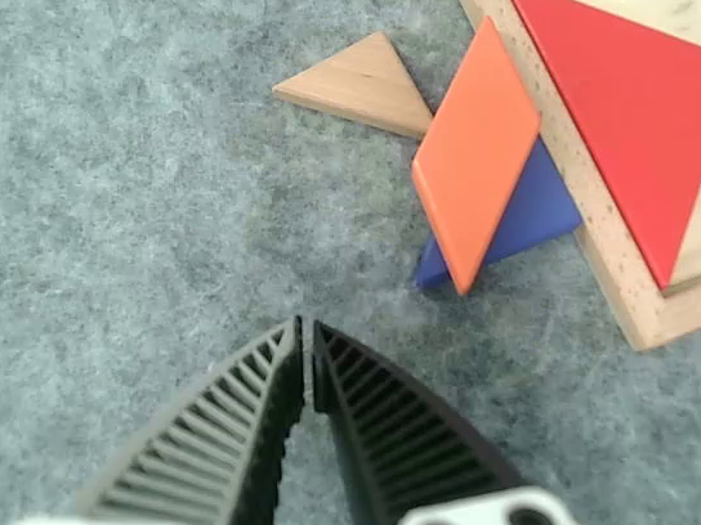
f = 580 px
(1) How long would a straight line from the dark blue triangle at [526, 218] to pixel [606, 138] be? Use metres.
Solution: 0.03 metres
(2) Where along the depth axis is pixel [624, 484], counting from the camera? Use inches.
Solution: 5 inches
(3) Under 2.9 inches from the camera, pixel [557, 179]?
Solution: no
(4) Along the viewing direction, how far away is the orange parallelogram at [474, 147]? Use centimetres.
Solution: 12 centimetres
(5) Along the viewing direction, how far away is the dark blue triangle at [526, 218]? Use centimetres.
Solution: 13 centimetres
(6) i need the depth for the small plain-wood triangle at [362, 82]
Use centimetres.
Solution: 14 centimetres
